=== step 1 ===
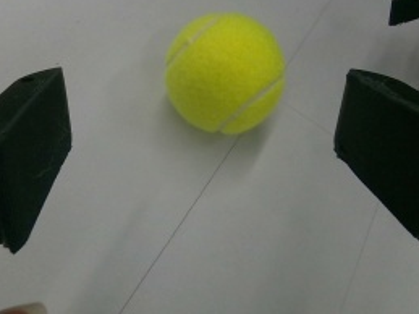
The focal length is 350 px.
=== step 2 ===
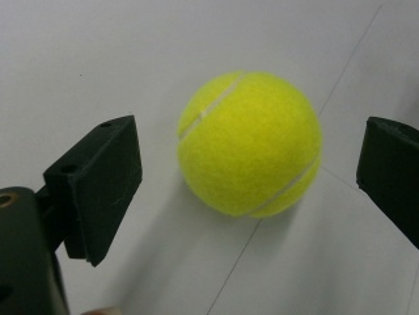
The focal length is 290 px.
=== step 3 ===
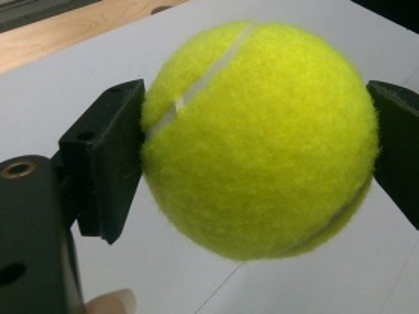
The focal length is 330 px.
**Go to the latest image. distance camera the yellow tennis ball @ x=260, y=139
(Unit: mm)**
Roughly 78 mm.

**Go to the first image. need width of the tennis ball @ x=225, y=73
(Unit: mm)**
It measures about 62 mm.

